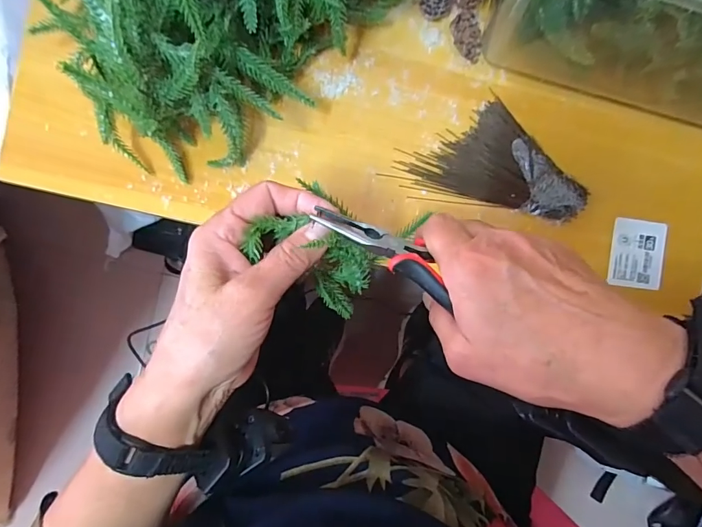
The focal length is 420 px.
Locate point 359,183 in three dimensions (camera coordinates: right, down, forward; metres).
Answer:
(0.007, -0.066, 0.355)

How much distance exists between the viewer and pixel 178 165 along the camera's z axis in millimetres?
342

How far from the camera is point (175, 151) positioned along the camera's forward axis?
338 millimetres

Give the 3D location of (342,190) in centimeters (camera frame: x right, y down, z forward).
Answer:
(-0.7, -5.9, 35.2)

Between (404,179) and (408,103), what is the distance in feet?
0.205

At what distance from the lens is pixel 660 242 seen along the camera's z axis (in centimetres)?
36.5

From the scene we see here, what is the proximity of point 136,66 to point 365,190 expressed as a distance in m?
0.177

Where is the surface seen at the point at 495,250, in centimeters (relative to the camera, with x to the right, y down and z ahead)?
(7.0, -0.6, 20.1)

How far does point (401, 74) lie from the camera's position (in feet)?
1.180

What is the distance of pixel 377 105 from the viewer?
358 mm

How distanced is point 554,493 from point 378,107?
914mm

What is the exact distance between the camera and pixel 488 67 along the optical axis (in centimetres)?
36.1

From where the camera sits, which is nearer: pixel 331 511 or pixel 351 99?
pixel 331 511

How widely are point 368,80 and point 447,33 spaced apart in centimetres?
7.7

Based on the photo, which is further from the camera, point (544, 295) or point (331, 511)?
point (331, 511)

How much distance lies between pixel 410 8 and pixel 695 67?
8.38 inches

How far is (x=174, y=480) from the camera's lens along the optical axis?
0.797 feet

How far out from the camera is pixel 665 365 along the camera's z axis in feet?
0.504

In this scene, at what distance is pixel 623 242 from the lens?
1.192ft

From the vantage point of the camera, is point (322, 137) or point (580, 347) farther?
point (322, 137)

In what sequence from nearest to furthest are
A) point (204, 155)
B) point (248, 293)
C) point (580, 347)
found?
point (580, 347) → point (248, 293) → point (204, 155)

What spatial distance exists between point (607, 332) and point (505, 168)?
0.216 metres

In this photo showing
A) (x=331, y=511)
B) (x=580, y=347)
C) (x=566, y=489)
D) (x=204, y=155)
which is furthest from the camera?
(x=566, y=489)
